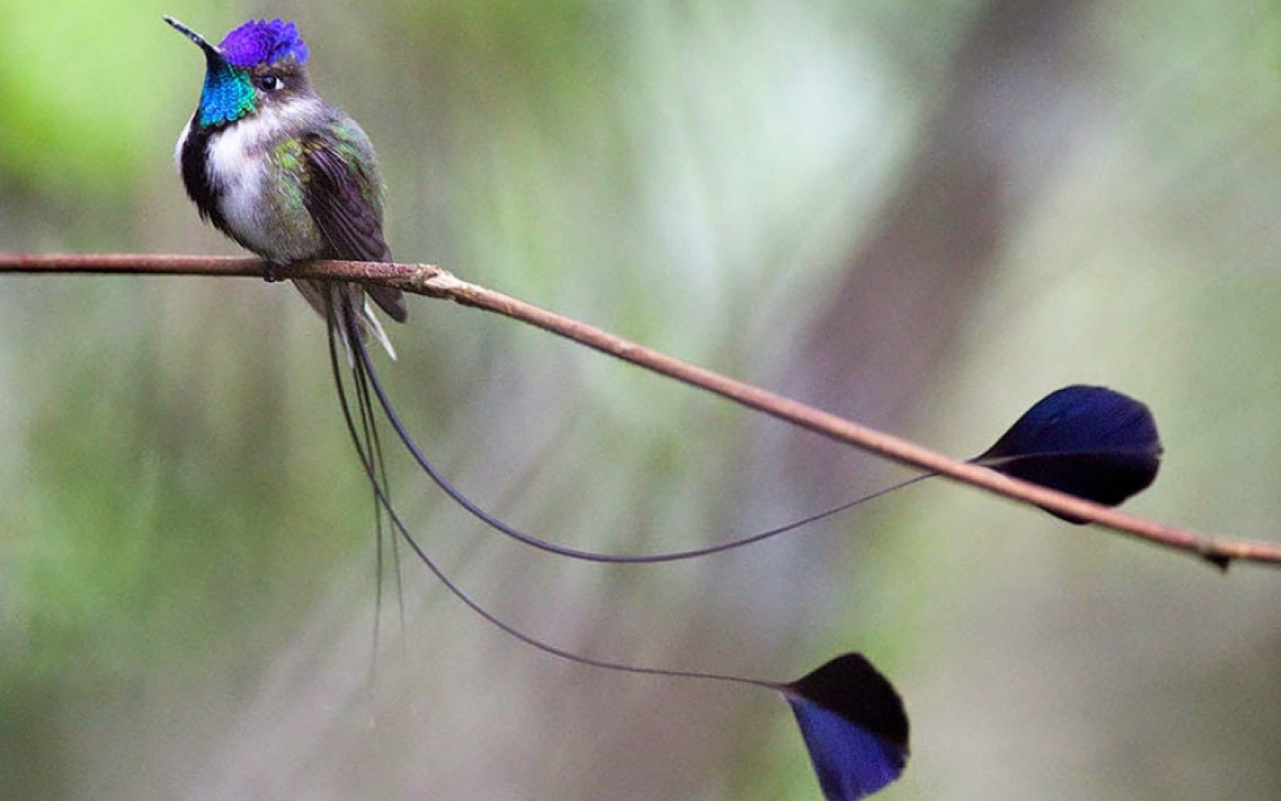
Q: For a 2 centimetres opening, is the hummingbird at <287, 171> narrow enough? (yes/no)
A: no
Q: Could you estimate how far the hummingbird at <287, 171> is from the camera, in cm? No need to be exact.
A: The camera is 44 centimetres from the hummingbird at <287, 171>.
